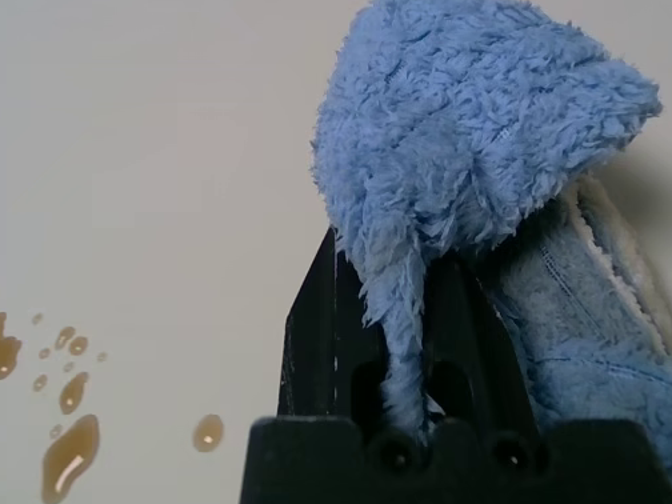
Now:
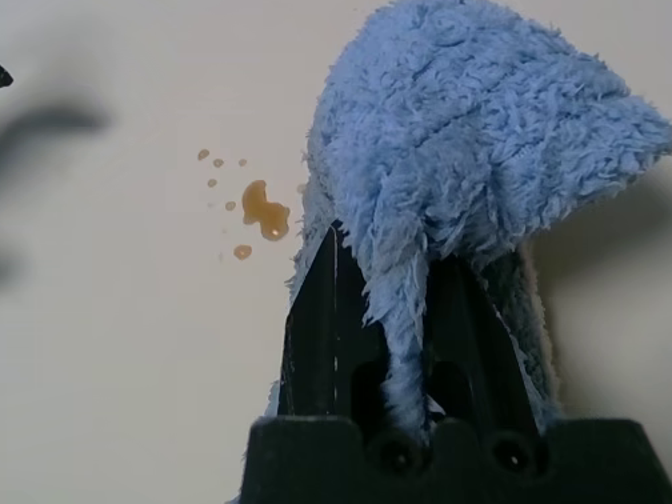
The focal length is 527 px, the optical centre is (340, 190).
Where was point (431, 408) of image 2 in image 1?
on the gripper
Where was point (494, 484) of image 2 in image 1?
on the gripper
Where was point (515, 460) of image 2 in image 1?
on the gripper
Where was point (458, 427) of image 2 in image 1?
on the gripper
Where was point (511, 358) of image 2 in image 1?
on the gripper
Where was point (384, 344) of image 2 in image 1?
on the gripper
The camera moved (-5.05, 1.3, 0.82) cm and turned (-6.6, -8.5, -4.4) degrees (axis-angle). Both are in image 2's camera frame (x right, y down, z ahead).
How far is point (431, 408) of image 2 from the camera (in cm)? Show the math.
In image 1: it moves with the camera, so can't triangulate
Estimated depth ≈ 8.0 cm
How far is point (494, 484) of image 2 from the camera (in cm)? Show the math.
In image 1: it moves with the camera, so can't triangulate
Estimated depth ≈ 5.7 cm
